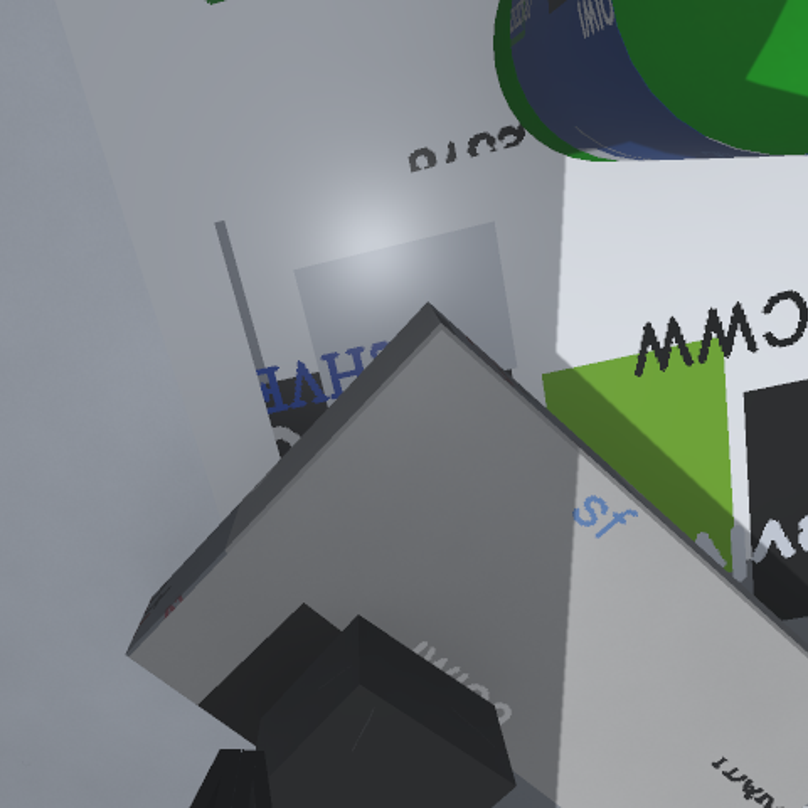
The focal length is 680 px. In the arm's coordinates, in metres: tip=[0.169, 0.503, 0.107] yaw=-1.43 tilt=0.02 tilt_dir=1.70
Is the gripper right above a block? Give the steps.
Block: at (382, 733)
Where the gripper would land: (283, 535)
Gap right in the picture ≈ 0.021 m
Gap up in the picture ≈ -0.029 m
Picture right, in the arm's axes = (cos(yaw), sin(yaw)) = (cos(-1.43), sin(-1.43)) = (0.140, -0.990)
Picture up, in the arm's axes = (-sin(yaw), cos(yaw)) = (0.990, 0.140)
Move = gap right × picture right + gap up × picture up = 0.021 × (0.140, -0.990) + (-0.029) × (0.990, 0.140) = (-0.026, -0.025) m
New position = tip + move = (0.169, 0.503) + (-0.026, -0.025) = (0.143, 0.478) m
Length of the move = √((-0.026)² + (-0.025)²) = 0.036 m
Lined up (within 0.02 m)? 0.036 ≥ 0.02, so no
